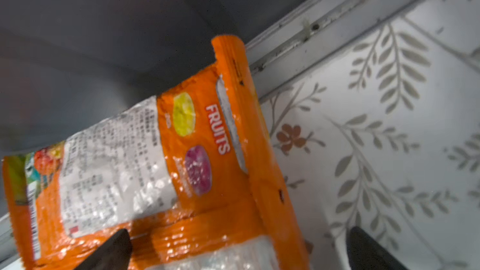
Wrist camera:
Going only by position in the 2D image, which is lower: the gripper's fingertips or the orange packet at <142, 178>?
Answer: the gripper's fingertips
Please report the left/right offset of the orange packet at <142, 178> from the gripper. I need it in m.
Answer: 0.040m to the left
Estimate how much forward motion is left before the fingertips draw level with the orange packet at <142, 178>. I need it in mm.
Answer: 9mm
